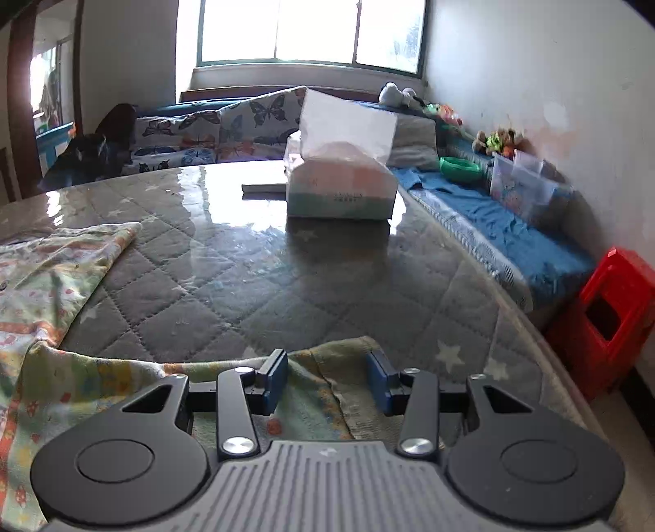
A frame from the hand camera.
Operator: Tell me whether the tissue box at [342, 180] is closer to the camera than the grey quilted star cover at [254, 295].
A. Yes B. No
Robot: B.
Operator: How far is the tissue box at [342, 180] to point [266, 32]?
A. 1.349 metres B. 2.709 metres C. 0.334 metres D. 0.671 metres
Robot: B.
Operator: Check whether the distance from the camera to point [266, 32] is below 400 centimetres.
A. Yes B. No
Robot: A.
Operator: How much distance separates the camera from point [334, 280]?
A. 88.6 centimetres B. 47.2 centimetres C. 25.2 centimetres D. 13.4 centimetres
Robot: C.
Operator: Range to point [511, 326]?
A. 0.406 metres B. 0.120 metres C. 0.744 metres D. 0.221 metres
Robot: D.
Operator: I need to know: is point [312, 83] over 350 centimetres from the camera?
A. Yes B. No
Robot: B.
